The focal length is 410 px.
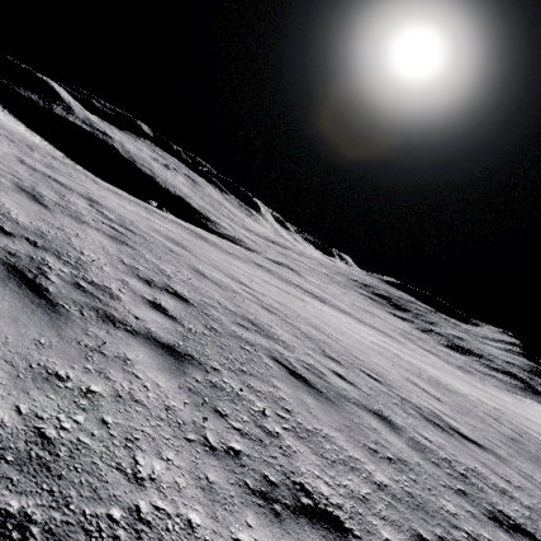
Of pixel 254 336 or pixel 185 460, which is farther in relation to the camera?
pixel 254 336

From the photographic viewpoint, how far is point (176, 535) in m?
2.33

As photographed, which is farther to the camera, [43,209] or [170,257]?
[170,257]

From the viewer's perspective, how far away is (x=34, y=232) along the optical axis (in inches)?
212

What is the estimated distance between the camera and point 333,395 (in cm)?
659

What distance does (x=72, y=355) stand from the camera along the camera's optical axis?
10.9ft

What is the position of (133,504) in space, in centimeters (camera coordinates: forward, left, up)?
(233, 81, -138)

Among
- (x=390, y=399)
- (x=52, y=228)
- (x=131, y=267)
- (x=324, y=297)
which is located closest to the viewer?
(x=52, y=228)

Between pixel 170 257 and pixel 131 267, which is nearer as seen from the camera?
pixel 131 267

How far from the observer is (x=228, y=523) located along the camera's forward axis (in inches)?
105

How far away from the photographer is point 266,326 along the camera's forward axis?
8.40 meters

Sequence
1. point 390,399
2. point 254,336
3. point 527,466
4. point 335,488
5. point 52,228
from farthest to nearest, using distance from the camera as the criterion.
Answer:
1. point 527,466
2. point 390,399
3. point 254,336
4. point 52,228
5. point 335,488

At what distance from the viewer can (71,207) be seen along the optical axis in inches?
330

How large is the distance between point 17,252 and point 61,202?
4316mm

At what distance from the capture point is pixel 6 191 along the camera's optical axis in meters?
6.37

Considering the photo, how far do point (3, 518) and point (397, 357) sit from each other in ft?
59.2

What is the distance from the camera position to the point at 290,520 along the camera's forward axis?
3.11 meters

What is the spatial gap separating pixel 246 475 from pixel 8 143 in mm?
44168

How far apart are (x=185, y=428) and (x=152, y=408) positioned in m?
0.32

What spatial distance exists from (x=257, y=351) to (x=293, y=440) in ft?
7.13

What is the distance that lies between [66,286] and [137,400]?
6.25 ft

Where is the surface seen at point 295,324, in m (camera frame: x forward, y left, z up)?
(10.49, -0.58, -1.39)

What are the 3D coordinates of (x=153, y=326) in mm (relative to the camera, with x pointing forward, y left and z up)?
(4918, 1470, -697)
